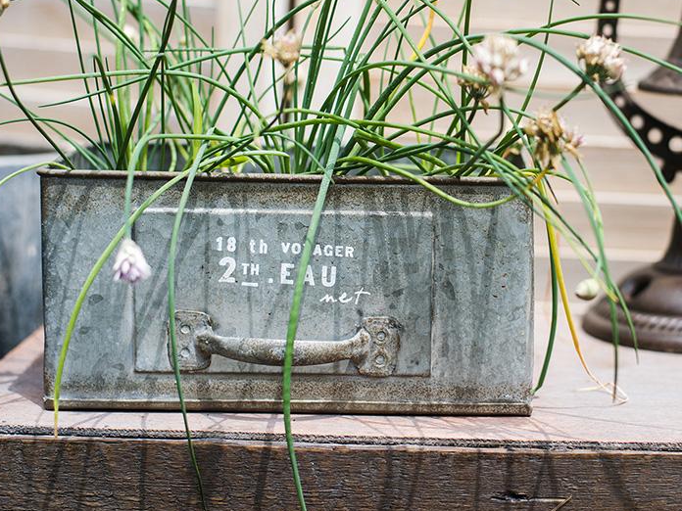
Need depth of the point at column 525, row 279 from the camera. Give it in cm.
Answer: 62.6
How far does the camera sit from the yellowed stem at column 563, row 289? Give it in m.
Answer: 0.612
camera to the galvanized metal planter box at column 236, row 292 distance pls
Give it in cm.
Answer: 62.2
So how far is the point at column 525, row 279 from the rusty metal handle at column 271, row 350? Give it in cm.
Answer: 11.7
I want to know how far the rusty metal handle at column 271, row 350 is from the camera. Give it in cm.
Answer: 61.2
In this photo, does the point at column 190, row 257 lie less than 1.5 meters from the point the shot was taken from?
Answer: yes
